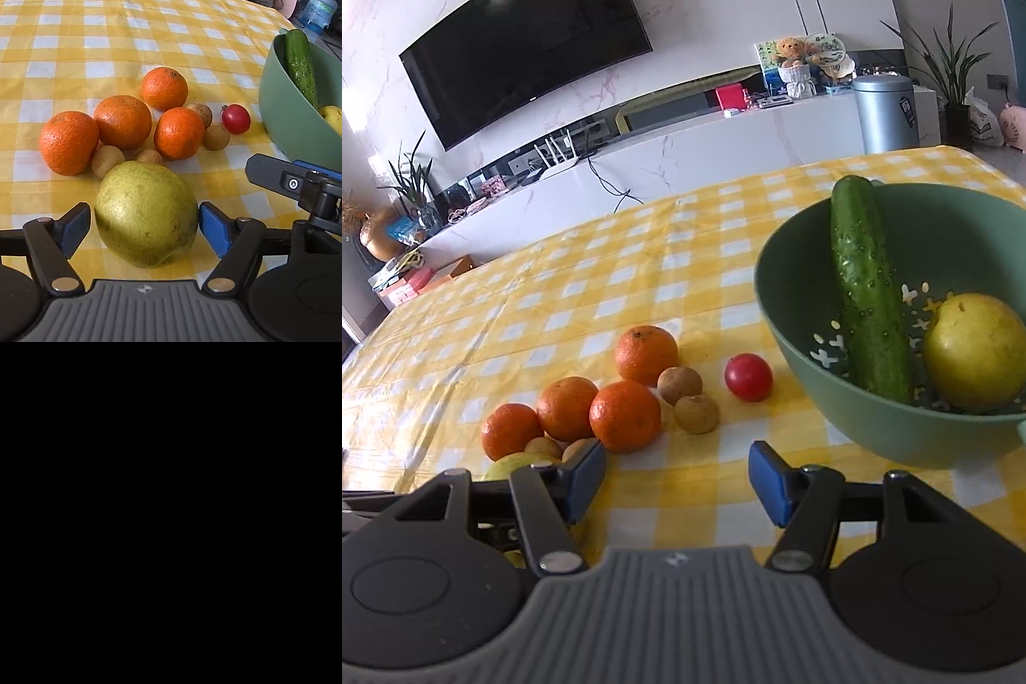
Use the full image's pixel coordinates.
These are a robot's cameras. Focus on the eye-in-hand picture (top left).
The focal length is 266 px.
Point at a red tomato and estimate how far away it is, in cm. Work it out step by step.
Position in the image: (235, 118)
Endpoints: (236, 103), (236, 134)
Apparent size = 134 - 103 = 31 px
Physical size ≈ 3.2 cm
Depth = focal length × physical size / apparent size = 266 × 3.2 / 31 = 27.5 cm
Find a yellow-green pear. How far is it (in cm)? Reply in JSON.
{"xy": [147, 215], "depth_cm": 12.4}
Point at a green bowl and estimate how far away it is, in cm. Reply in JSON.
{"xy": [296, 127], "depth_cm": 21.7}
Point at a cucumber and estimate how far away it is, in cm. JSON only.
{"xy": [300, 67], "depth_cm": 25.2}
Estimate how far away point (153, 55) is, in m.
0.313
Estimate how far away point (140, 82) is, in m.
0.278
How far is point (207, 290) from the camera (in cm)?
5.9
